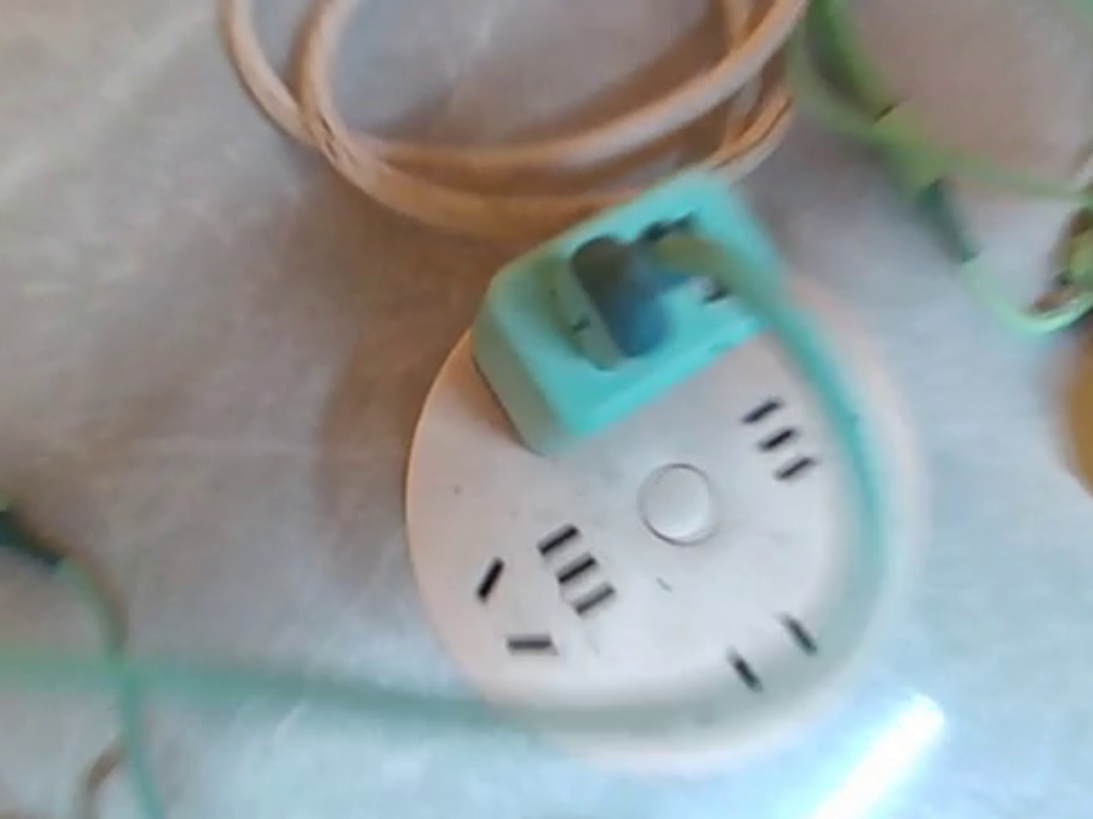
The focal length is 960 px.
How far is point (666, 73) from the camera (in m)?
0.21
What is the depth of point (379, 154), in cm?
20.4
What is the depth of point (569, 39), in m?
0.21
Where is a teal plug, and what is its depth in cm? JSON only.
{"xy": [621, 308], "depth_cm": 12.4}
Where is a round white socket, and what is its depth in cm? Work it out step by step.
Location: (655, 535)
Edge pixels: (410, 553), (852, 549)
Size in the image = √((852 − 410)² + (553 − 549)²) = 442 px
Physical size ≈ 8.3 cm
Distance = focal length × physical size / size in the image = 960 × 8.3 / 442 = 18.0 cm
